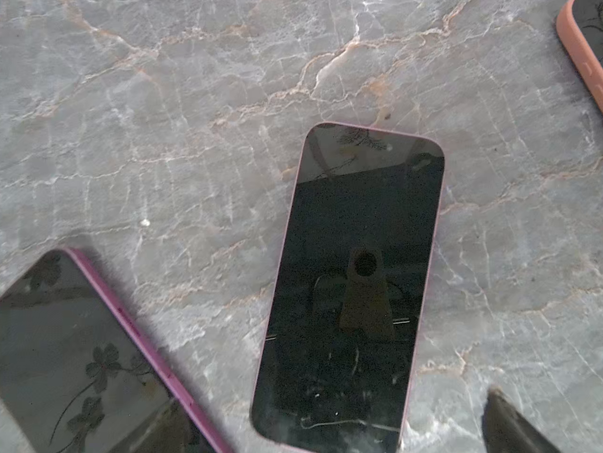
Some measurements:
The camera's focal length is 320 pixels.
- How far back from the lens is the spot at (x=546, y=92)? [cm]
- 15.5 cm.
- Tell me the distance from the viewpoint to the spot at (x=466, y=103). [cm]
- 16.1 cm.
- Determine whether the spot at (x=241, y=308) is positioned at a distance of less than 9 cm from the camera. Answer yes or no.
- No.
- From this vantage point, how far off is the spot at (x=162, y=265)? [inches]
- 7.0 in.
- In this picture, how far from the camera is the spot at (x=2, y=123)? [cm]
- 20.7 cm.
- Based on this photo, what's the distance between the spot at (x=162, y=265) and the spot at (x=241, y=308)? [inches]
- 1.9 in.
